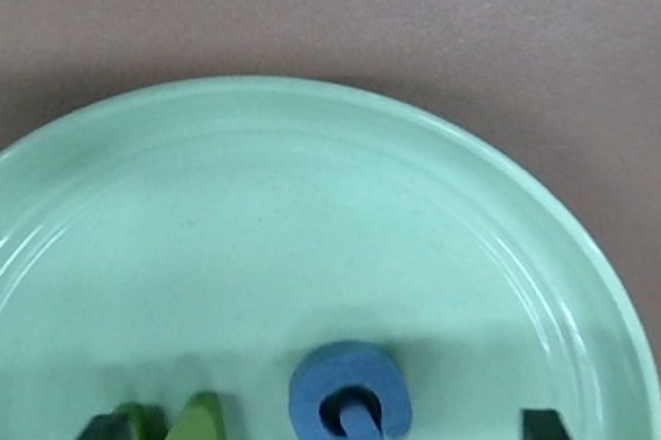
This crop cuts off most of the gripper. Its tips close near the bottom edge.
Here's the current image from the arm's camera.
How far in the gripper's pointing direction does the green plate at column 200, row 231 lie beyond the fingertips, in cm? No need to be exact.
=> 3 cm
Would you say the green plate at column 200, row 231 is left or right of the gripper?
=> Left
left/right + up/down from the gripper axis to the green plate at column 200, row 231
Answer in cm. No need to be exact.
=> Left by 3 cm, up by 4 cm
